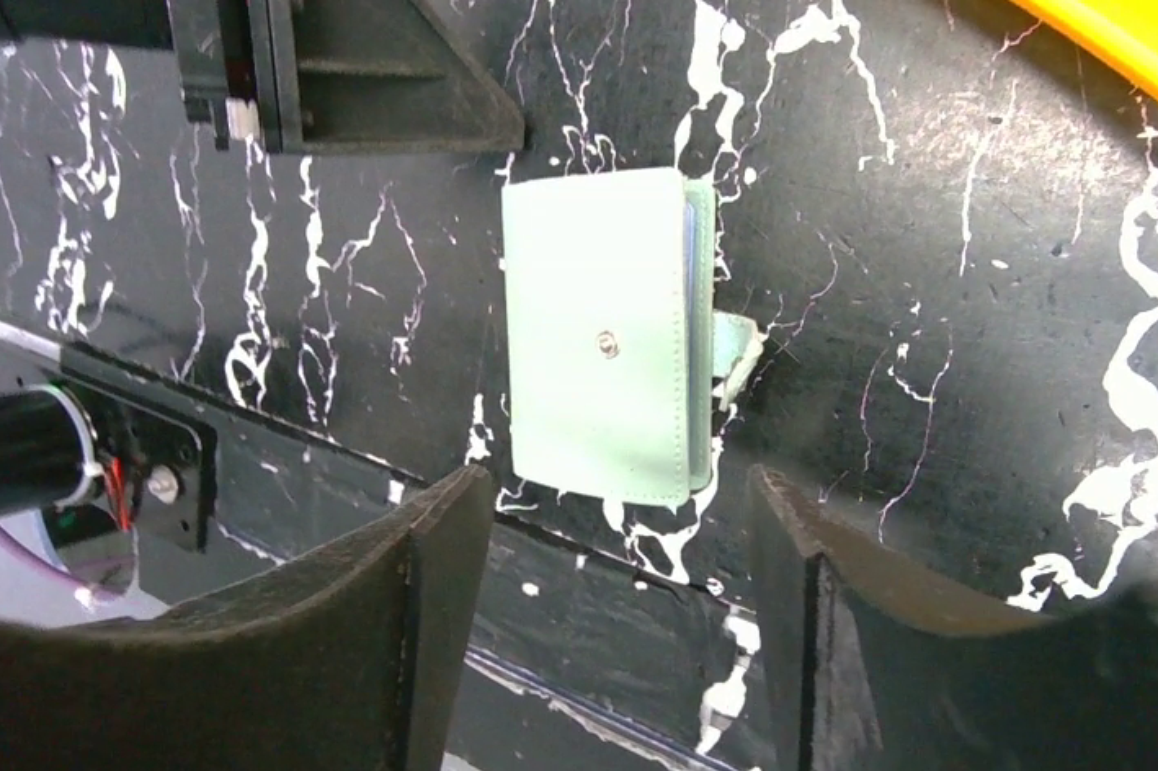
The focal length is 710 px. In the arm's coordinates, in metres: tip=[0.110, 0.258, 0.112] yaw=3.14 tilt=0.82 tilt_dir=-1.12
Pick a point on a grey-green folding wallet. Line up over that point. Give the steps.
Grey-green folding wallet: at (608, 232)
Spot straight below the gripper: (749, 407)
Error right in the picture ~ -0.036 m
Error up in the picture ~ 0.057 m
Picture right, in the arm's axes = (cos(yaw), sin(yaw)) = (cos(3.14), sin(3.14)) = (-1.000, 0.002)
Picture up, in the arm's axes = (-sin(yaw), cos(yaw)) = (-0.002, -1.000)
Move = error right * picture right + error up * picture up = -0.036 * (-1.000, 0.002) + 0.057 * (-0.002, -1.000) = (0.036, -0.057) m
Goal = tip + move = (0.110, 0.258) + (0.036, -0.057) = (0.146, 0.201) m
Distance to move = sqrt(0.036**2 + (-0.057)**2) = 0.067 m
Already lined up (within 0.02 m)? 0.067 >= 0.02, so no
